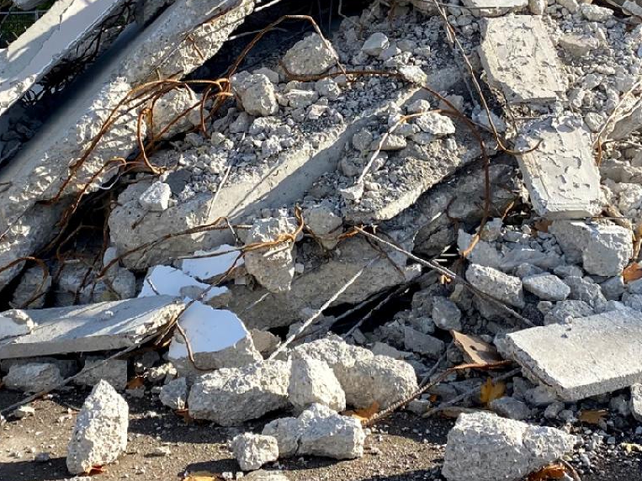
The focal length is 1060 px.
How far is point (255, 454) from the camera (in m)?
3.625
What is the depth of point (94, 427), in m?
3.676
